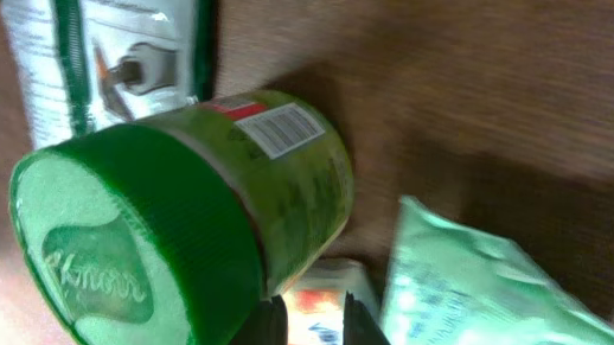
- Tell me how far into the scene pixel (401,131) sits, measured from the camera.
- Roughly 129 millimetres.
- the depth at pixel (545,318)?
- Roughly 90 millimetres.
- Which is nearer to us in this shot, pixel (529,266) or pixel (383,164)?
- Pixel (529,266).
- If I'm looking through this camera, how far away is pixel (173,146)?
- Roughly 90 millimetres.
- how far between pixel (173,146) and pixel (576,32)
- Roughly 104 millimetres.
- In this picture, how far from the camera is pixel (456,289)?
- Roughly 102 millimetres.
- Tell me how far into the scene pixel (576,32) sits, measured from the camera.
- Roughly 98 millimetres.
